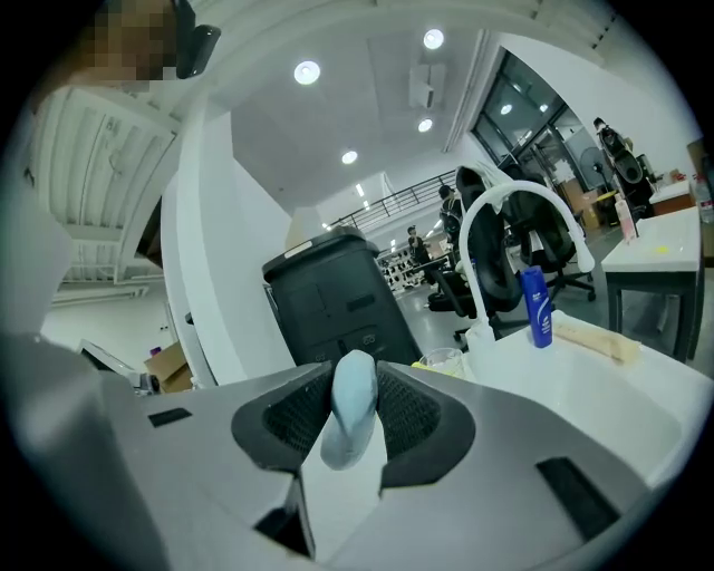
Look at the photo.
[request] The surface at (x=478, y=232) closer than 200 centimeters to the lens?
[reply] Yes
[request] What's the depth to the white curved faucet located at (x=466, y=248), in cm? Digits only.
[reply] 27.4
[request] Is the surface at (x=223, y=190) farther from the camera than the surface at (x=489, y=160), or is it the other way around?
[reply] surface at (x=489, y=160)
[request] Farther one, the surface at (x=312, y=212) or the surface at (x=356, y=141)?
[reply] surface at (x=356, y=141)
[request] How far is the surface at (x=489, y=160) located from the surface at (x=324, y=294), in cm? Digits only.
[reply] 665.0
[request] In this picture, how far from the camera is the surface at (x=324, y=294), in cm? Digits only.
[reply] 70.0
